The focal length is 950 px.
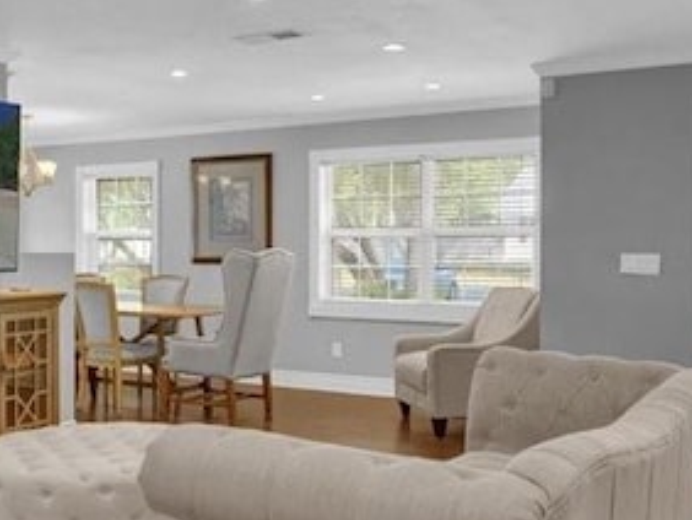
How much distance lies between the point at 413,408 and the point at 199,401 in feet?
5.11

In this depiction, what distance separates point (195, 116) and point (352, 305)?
2.14m

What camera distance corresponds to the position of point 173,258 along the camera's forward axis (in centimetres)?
908

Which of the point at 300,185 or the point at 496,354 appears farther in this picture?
the point at 300,185

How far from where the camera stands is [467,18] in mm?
4852

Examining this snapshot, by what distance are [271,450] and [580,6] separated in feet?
10.9

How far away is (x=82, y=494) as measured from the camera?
124 inches

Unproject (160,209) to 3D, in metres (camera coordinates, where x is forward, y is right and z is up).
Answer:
(9.16, -1.82, 0.49)

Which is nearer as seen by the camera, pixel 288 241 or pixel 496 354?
pixel 496 354

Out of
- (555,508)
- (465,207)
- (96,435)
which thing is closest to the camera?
(555,508)

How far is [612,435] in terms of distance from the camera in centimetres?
221

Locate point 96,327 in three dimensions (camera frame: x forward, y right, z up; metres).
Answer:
(6.93, -1.86, -0.50)

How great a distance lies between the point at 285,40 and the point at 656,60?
226 centimetres

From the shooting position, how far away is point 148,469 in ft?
7.04

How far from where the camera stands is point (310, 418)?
6.92 metres

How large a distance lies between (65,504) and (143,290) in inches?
206

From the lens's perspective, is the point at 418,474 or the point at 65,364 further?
the point at 65,364

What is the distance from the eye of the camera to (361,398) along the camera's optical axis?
7.87m

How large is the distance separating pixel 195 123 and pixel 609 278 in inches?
165

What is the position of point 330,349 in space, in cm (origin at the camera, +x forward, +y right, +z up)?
(838, -16, -78)

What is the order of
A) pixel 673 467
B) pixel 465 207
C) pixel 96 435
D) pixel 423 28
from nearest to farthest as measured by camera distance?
pixel 673 467, pixel 96 435, pixel 423 28, pixel 465 207

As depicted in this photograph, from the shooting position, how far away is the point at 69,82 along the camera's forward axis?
638 cm

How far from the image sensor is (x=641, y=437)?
2301 millimetres
